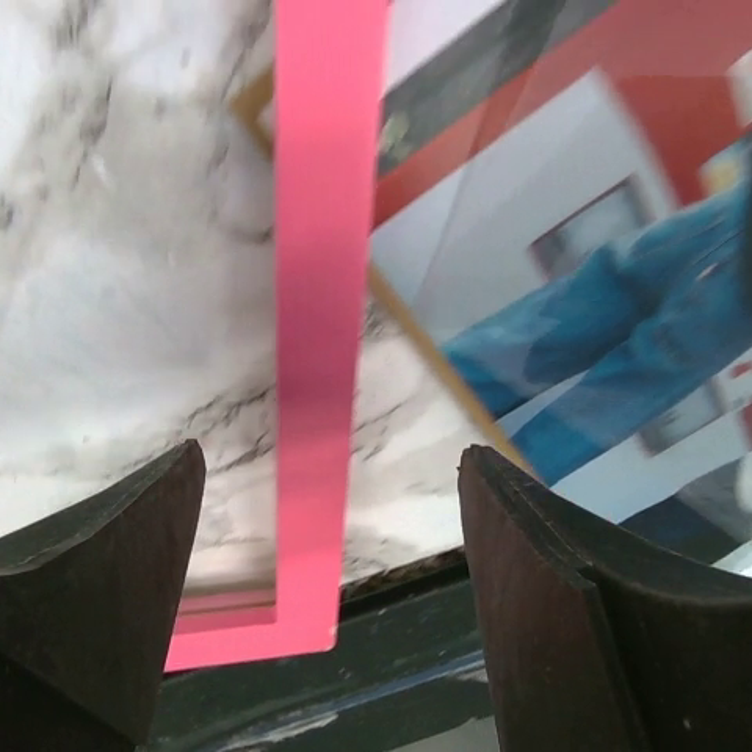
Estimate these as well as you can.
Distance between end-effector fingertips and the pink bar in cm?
9.0
